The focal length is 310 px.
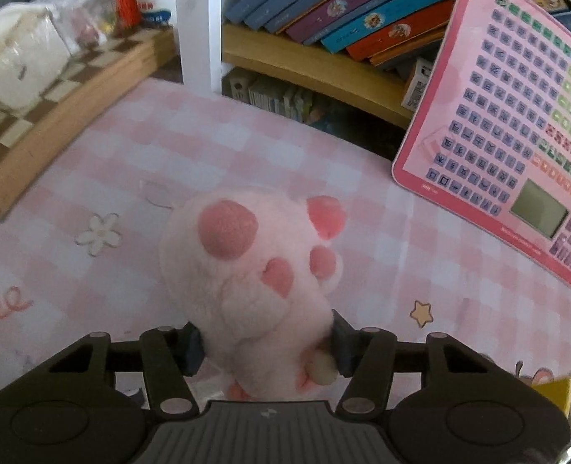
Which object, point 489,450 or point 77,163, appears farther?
point 77,163

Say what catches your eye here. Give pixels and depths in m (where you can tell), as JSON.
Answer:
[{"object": "pink toy keyboard", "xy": [527, 132]}, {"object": "pink plush paw", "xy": [244, 265], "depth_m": 0.094}, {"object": "chessboard", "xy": [28, 123], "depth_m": 0.188}, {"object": "white post", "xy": [194, 28], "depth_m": 0.242}, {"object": "wooden shelf", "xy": [319, 69], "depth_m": 0.281}]

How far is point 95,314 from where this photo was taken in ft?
0.56

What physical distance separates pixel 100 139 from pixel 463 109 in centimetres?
32.2

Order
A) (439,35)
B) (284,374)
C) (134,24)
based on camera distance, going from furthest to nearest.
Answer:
1. (134,24)
2. (439,35)
3. (284,374)

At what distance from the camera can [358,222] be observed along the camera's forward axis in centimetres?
23.6

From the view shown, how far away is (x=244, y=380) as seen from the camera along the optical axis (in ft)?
0.34

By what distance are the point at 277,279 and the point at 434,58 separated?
281 millimetres

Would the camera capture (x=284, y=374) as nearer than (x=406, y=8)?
Yes

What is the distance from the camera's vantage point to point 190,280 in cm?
9.7

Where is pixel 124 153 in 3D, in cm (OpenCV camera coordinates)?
(-14.1, -7.0, 24.2)

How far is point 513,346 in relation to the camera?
0.20 m

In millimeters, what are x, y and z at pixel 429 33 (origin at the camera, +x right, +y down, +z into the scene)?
(142, -192, 232)

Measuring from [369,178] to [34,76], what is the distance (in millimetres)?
331

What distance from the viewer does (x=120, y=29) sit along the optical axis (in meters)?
0.27

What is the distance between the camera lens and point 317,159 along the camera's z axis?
265 millimetres

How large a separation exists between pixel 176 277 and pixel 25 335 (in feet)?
0.54

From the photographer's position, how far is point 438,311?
207 millimetres
